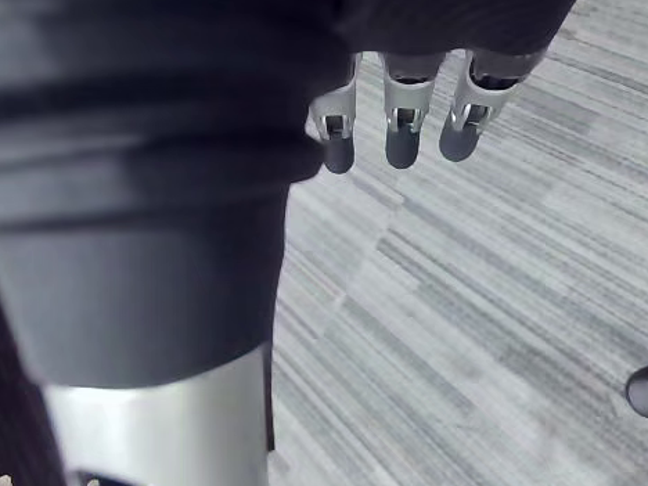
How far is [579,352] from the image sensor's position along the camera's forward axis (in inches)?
20.42

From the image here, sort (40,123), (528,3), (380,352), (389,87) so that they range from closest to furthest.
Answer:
(40,123), (528,3), (389,87), (380,352)

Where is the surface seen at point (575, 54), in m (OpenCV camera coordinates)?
(0.355, -0.266, 0.564)

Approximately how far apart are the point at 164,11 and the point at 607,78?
26.34 inches

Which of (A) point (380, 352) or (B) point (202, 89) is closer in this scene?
(B) point (202, 89)

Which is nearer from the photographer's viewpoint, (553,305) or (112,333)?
(112,333)

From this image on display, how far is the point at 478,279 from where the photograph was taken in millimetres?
603

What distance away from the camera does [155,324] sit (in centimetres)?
4.9

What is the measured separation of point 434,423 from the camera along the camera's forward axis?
615 millimetres

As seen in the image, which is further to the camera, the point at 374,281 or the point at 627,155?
the point at 374,281

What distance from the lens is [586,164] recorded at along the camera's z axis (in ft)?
1.77

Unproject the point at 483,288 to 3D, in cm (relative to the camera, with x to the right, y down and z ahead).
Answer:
(23.6, 6.7, 59.5)

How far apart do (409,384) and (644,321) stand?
331 millimetres

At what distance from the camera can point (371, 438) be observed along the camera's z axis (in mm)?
671

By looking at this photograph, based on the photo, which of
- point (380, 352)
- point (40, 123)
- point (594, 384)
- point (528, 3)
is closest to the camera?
point (40, 123)

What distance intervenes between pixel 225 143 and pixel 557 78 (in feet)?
2.20

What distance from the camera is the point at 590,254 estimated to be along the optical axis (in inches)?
20.74

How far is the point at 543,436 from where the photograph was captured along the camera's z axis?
0.53 metres

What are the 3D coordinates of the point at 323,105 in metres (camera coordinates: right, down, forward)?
(0.000, -0.046, 0.140)

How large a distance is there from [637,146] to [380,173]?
373mm

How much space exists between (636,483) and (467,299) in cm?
29.4

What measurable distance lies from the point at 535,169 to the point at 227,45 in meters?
0.62

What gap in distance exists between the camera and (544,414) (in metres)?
0.53
